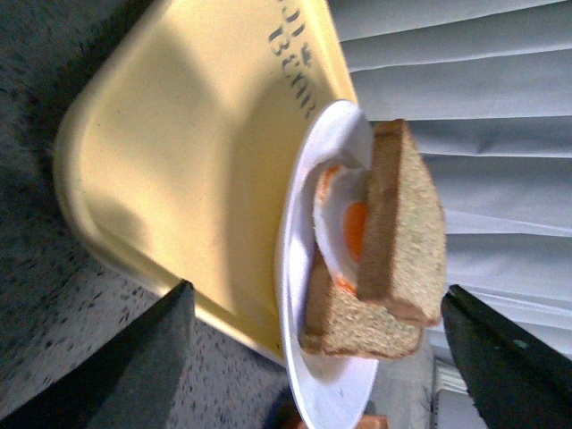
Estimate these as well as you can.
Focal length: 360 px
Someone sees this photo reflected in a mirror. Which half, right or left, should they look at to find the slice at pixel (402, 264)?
Left.

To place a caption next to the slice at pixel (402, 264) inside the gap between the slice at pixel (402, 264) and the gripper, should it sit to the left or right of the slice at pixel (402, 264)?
Left.

